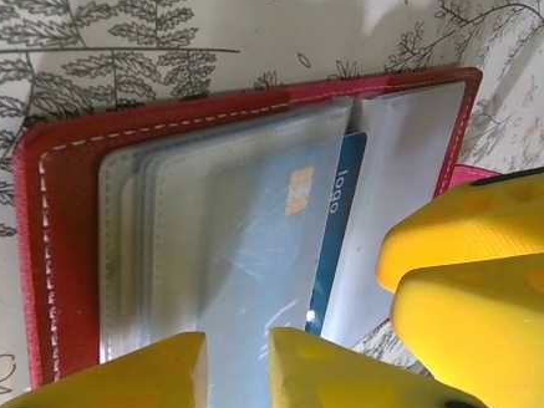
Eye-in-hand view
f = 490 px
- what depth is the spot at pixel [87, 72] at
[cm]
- About 7.1 centimetres.
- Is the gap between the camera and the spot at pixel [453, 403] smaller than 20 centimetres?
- Yes.
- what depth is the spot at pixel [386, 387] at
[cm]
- About 7.2 centimetres.
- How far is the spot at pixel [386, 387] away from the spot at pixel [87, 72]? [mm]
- About 64 millimetres.
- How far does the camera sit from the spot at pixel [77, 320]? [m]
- About 0.082 metres.
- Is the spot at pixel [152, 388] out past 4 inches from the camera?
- No.
